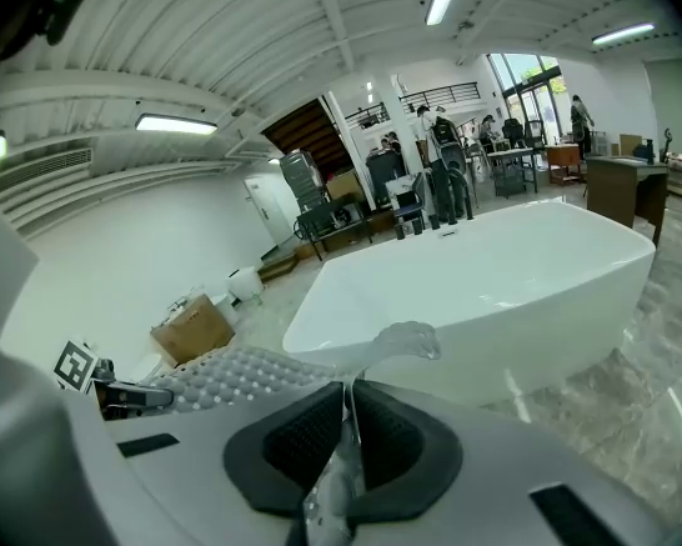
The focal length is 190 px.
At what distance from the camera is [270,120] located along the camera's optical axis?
108.17 inches

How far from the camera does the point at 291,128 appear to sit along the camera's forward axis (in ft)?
10.59

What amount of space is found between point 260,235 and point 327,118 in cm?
295.2

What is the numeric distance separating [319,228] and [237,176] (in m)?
2.57

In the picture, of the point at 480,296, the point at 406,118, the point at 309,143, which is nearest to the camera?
the point at 480,296

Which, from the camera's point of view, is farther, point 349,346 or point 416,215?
point 416,215

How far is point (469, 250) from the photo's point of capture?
2.117 feet

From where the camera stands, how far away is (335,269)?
3.372 ft

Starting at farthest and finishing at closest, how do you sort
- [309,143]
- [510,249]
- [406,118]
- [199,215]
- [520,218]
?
[309,143] > [199,215] > [406,118] > [520,218] > [510,249]

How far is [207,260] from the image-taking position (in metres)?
2.83

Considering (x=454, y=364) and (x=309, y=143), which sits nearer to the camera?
(x=454, y=364)

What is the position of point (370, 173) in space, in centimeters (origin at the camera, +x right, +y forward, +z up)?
(51.6, 319.1, 182.0)

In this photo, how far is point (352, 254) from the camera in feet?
3.69

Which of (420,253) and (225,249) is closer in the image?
(420,253)

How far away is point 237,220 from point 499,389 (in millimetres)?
4545

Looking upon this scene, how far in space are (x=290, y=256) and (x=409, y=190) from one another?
244.8cm

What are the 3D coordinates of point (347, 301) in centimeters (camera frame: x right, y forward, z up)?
(2.5, 68.8, -10.6)

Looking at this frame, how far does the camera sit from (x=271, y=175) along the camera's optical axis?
499.4 centimetres

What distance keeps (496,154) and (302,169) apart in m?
3.38

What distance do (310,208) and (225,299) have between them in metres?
2.10

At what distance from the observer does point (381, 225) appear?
324.2 cm

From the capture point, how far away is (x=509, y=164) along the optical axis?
2.29 m

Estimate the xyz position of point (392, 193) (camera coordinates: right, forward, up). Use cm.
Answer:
(74.1, 257.4, 116.9)
